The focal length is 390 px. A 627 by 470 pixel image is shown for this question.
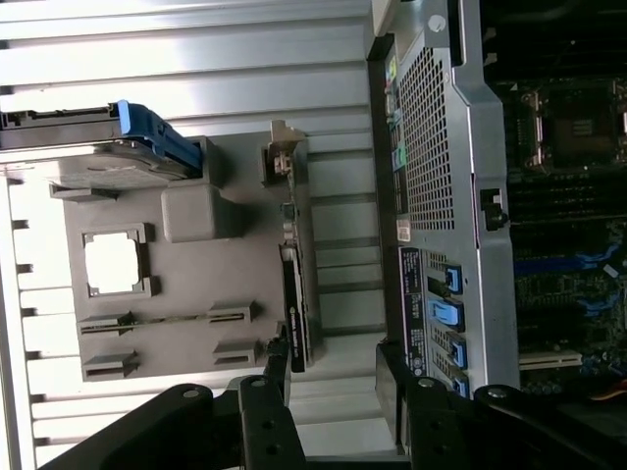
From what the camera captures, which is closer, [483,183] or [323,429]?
[483,183]

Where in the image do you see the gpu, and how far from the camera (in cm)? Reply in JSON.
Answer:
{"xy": [293, 294], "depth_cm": 26.8}

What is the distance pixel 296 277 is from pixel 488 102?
157 millimetres

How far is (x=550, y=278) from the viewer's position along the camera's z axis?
1.091 ft

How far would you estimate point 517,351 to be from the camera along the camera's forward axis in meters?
0.18

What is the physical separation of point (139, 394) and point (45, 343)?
0.323 ft

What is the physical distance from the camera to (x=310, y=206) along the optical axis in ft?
1.13

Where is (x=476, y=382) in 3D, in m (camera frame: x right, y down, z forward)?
(0.083, 0.075, 0.195)

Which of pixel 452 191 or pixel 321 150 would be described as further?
pixel 321 150

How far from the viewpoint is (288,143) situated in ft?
0.76

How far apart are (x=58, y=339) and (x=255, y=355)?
0.19m

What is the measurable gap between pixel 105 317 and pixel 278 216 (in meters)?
0.17

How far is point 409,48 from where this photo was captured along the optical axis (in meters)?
0.27

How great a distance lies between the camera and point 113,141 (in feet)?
0.63

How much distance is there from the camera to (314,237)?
13.70 inches

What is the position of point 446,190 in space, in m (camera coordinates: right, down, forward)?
(0.075, -0.025, 0.217)

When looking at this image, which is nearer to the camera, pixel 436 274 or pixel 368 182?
pixel 436 274

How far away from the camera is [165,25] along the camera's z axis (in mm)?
344
